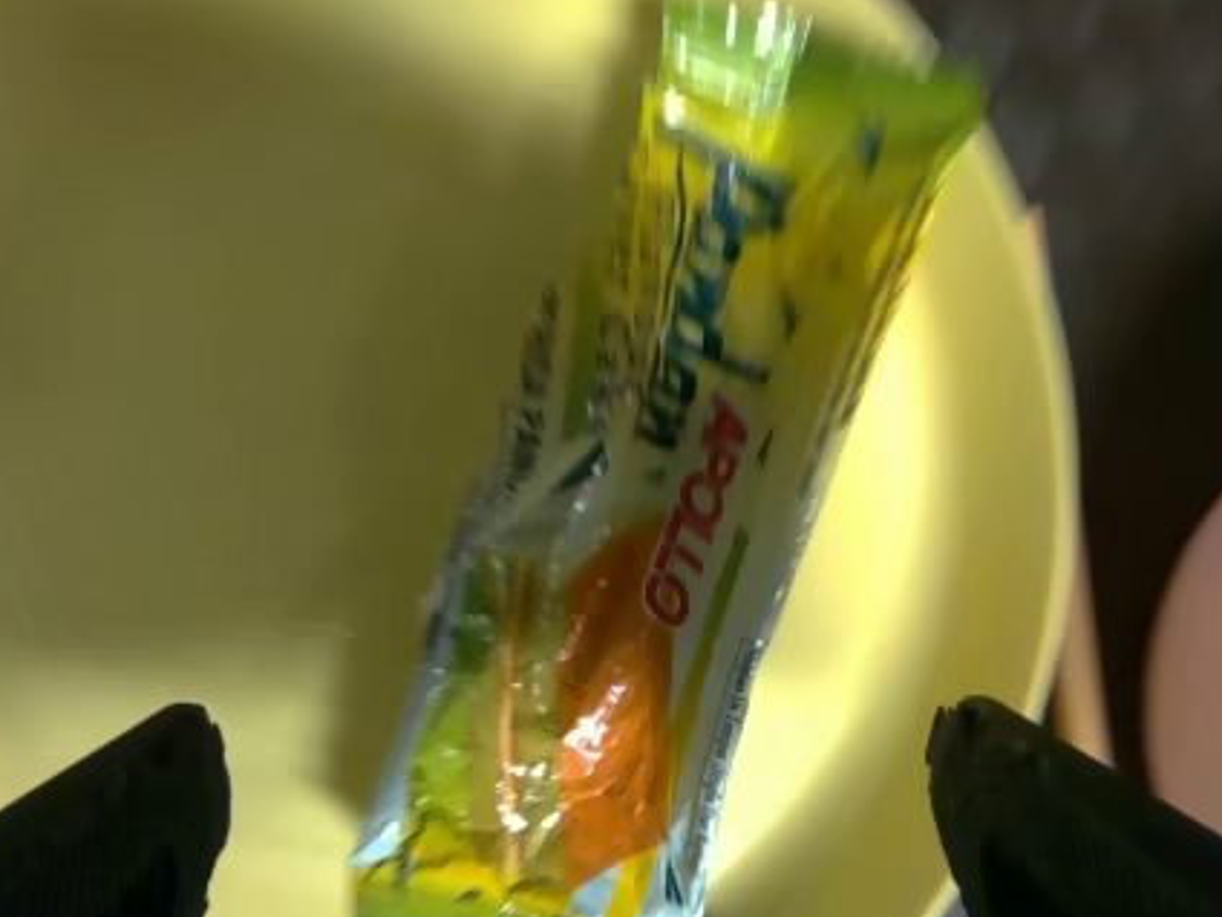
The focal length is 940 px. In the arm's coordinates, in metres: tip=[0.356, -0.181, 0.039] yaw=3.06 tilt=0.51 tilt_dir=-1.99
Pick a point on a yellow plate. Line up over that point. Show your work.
Yellow plate: pixel (119, 188)
Spot straight below the gripper: (523, 677)
Error right in the image ≈ -0.055 m
Error up in the image ≈ 0.067 m
Image right, in the arm's axes = (cos(yaw), sin(yaw)) = (cos(3.06), sin(3.06)) = (-0.997, 0.082)
Image up, in the arm's axes = (-sin(yaw), cos(yaw)) = (-0.082, -0.997)
Move = error right * image right + error up * image up = -0.055 * (-0.997, 0.082) + 0.067 * (-0.082, -0.997) = (0.049, -0.071) m
New position = tip + move = (0.356, -0.181) + (0.049, -0.071) = (0.405, -0.252) m
Length of the move = sqrt(0.049^2 + (-0.071)^2) = 0.086 m
Already lined up (within 0.02 m)? 0.086 >= 0.02, so no
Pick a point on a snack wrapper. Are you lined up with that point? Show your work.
Snack wrapper: pixel (696, 350)
Spot straight below the gripper: (523, 677)
Error right in the image ≈ 0.022 m
Error up in the image ≈ 0.044 m
Image right, in the arm's axes = (cos(yaw), sin(yaw)) = (cos(3.06), sin(3.06)) = (-0.997, 0.082)
Image up, in the arm's axes = (-sin(yaw), cos(yaw)) = (-0.082, -0.997)
Move = error right * image right + error up * image up = 0.022 * (-0.997, 0.082) + 0.044 * (-0.082, -0.997) = (-0.026, -0.042) m
New position = tip + move = (0.356, -0.181) + (-0.026, -0.042) = (0.330, -0.223) m
Length of the move = sqrt((-0.026)^2 + (-0.042)^2) = 0.049 m
Lined up (within 0.02 m)? 0.049 >= 0.02, so no
